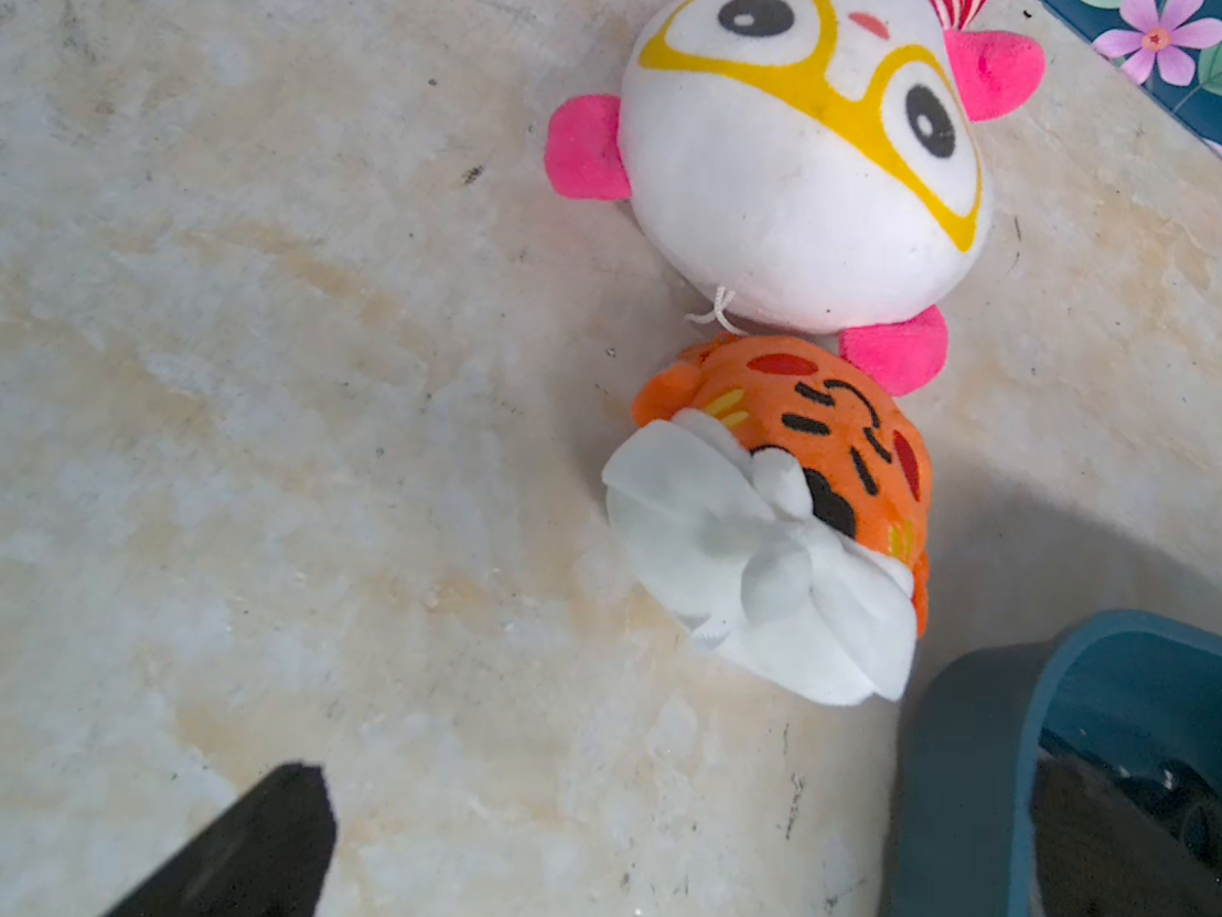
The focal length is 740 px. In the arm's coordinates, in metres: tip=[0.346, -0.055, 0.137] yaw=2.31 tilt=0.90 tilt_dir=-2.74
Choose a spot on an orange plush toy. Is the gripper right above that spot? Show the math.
Orange plush toy: pixel (768, 482)
Spot straight below the gripper: (518, 740)
Gap right in the picture ≈ 0.043 m
Gap up in the picture ≈ 0.055 m
Picture right, in the arm's axes = (cos(yaw), sin(yaw)) = (cos(2.31), sin(2.31)) = (-0.674, 0.739)
Picture up, in the arm's axes = (-sin(yaw), cos(yaw)) = (-0.739, -0.674)
Move = gap right × picture right + gap up × picture up = 0.043 × (-0.674, 0.739) + 0.055 × (-0.739, -0.674) = (-0.070, -0.005) m
Goal = tip + move = (0.346, -0.055) + (-0.070, -0.005) = (0.276, -0.060) m
Length of the move = √((-0.070)² + (-0.005)²) = 0.070 m
Lined up (within 0.02 m)? 0.070 ≥ 0.02, so no
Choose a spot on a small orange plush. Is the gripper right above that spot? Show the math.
Small orange plush: pixel (790, 395)
Spot straight below the gripper: (518, 740)
Gap right in the picture ≈ 0.058 m
Gap up in the picture ≈ 0.081 m
Picture right, in the arm's axes = (cos(yaw), sin(yaw)) = (cos(2.31), sin(2.31)) = (-0.674, 0.739)
Picture up, in the arm's axes = (-sin(yaw), cos(yaw)) = (-0.739, -0.674)
Move = gap right × picture right + gap up × picture up = 0.058 × (-0.674, 0.739) + 0.081 × (-0.739, -0.674) = (-0.099, -0.012) m
Goal = tip + move = (0.346, -0.055) + (-0.099, -0.012) = (0.247, -0.067) m
Length of the move = √((-0.099)² + (-0.012)²) = 0.100 m
Lined up (within 0.02 m)? 0.100 ≥ 0.02, so no
